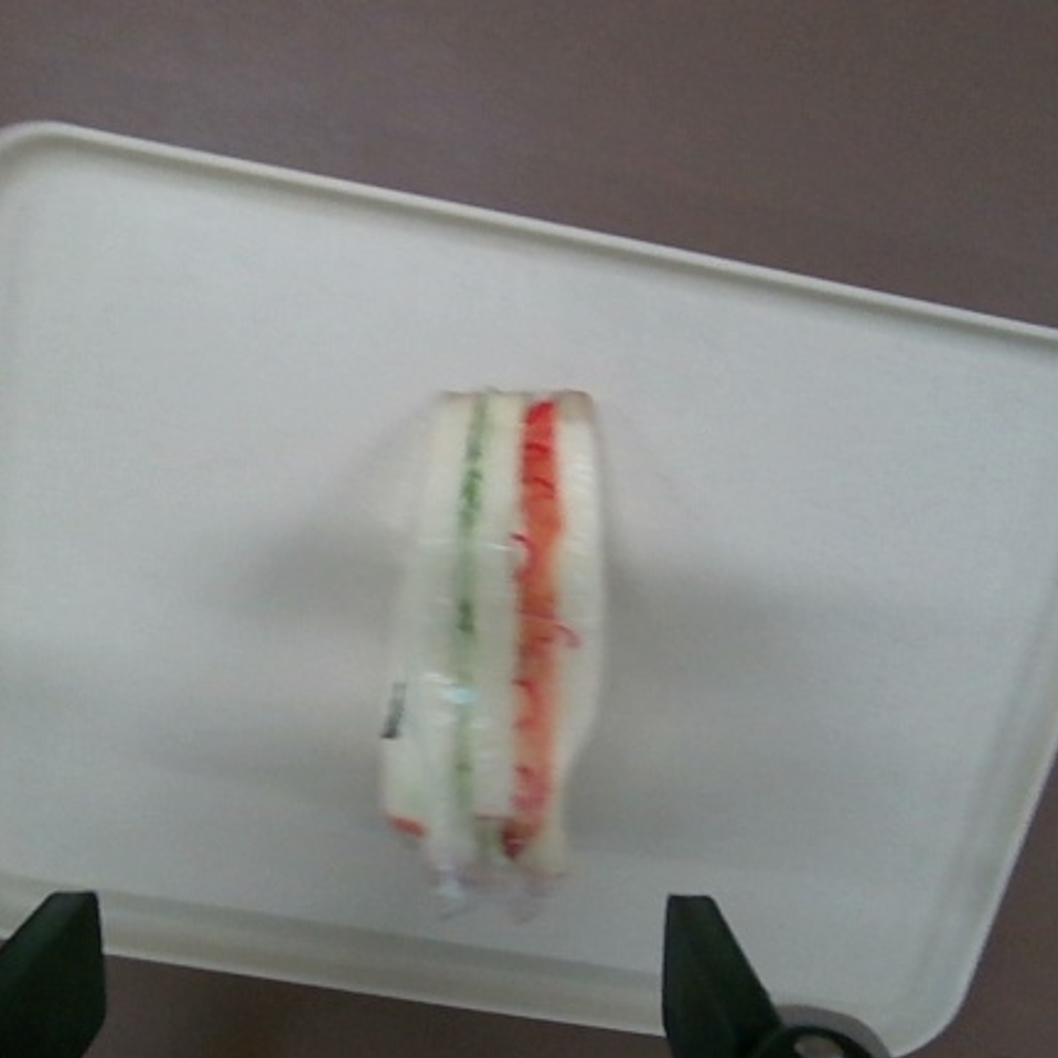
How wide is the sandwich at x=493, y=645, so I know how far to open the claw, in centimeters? 5.8
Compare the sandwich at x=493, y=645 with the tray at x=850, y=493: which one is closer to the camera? sandwich
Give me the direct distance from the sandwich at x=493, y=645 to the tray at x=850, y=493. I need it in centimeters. 14.1
